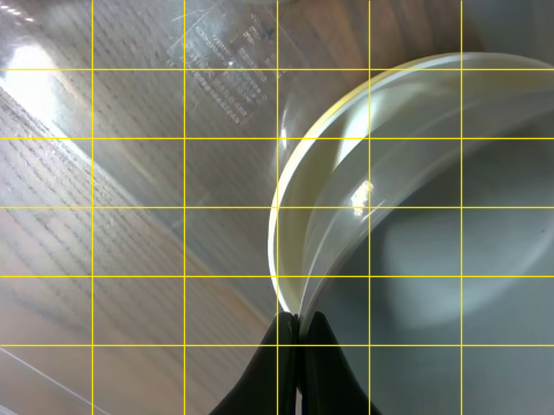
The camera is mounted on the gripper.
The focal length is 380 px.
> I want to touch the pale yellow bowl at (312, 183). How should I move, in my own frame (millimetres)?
6 to the right / 10 up / 85 forward
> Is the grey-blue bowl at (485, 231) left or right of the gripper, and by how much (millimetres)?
76 to the right
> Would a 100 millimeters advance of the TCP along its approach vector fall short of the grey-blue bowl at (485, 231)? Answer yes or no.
no
